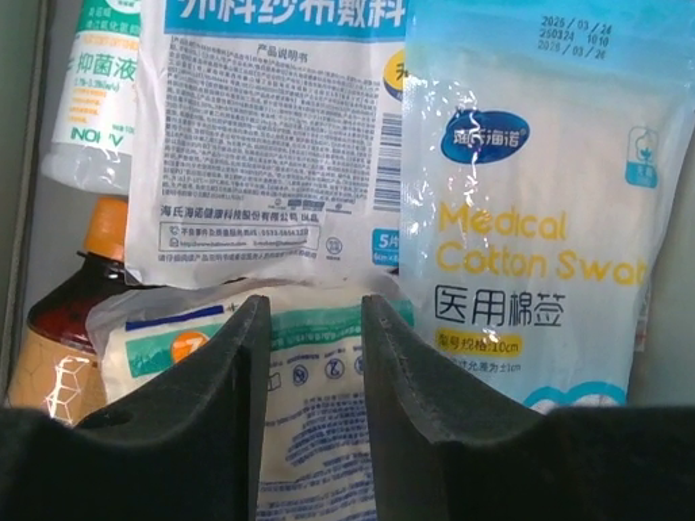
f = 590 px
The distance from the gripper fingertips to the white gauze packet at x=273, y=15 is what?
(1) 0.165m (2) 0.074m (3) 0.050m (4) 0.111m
(2)
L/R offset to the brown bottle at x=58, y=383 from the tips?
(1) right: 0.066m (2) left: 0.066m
(2)
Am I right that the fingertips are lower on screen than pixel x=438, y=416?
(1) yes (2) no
(2)
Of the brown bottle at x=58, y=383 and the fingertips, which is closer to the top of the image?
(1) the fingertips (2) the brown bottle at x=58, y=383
(1)
